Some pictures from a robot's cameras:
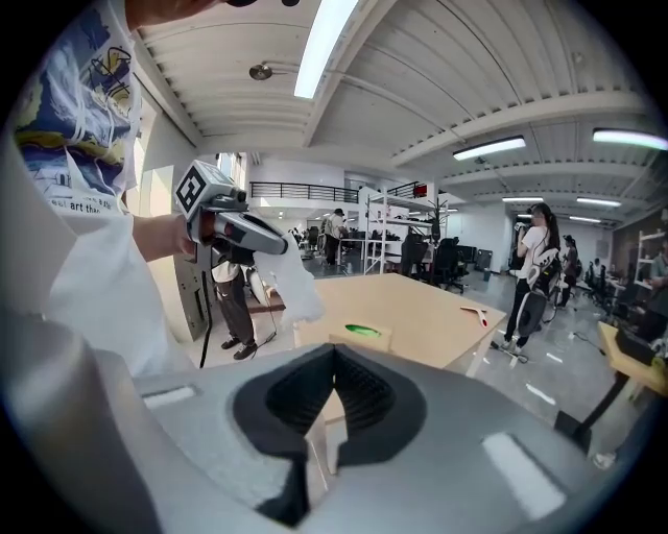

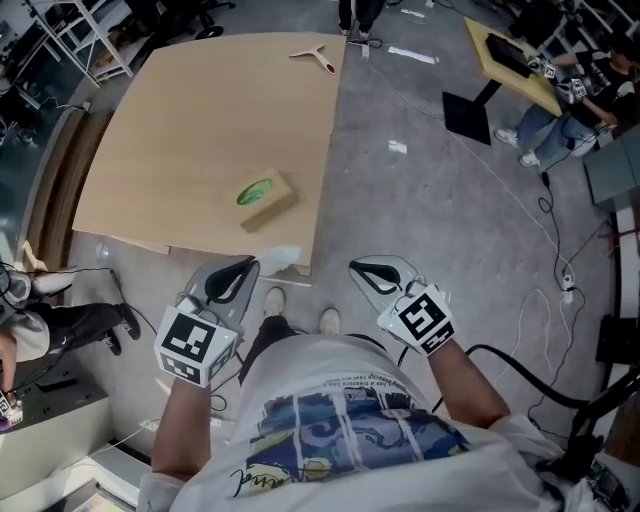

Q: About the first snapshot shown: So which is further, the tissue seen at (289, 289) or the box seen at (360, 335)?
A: the box
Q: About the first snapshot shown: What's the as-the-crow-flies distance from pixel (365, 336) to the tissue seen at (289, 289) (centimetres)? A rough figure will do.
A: 27 cm
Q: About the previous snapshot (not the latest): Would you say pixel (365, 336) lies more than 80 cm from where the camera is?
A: no
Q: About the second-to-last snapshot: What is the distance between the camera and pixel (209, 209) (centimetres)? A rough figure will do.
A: 17 cm
